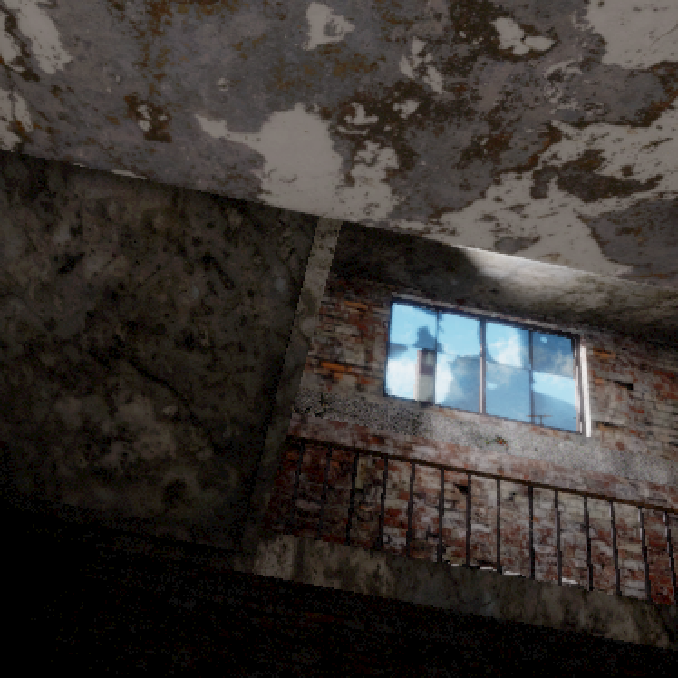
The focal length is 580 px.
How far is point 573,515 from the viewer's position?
7.04m

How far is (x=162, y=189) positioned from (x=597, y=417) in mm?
6353

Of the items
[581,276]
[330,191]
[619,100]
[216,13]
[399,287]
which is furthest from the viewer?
[399,287]

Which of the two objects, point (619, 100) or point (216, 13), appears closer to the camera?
point (216, 13)

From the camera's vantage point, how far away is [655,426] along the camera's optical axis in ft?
25.2

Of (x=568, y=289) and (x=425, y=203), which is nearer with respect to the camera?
(x=425, y=203)

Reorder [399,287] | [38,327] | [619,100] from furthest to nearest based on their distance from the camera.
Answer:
[399,287] → [38,327] → [619,100]

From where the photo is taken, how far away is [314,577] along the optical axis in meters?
4.68

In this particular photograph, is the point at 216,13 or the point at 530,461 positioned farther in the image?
the point at 530,461

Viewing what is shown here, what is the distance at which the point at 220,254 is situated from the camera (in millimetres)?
3221

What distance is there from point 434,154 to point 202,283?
1.53m

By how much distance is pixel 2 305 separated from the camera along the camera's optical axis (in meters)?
3.36

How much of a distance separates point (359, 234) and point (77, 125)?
4302 mm

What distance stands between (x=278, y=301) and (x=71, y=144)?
1.40m

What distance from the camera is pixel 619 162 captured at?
8.03ft

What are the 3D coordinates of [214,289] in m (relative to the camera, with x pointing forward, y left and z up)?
(3.34, 0.74, 0.30)

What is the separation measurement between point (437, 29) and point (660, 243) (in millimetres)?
1686

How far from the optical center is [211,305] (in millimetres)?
3398

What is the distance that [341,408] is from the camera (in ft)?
22.6

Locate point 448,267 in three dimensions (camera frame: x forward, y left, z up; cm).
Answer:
(705, -128, 89)

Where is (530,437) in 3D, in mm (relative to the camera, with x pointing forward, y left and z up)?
(7261, -2234, -1136)

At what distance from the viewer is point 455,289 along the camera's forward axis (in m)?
7.52

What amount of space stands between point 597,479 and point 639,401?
1.24 m
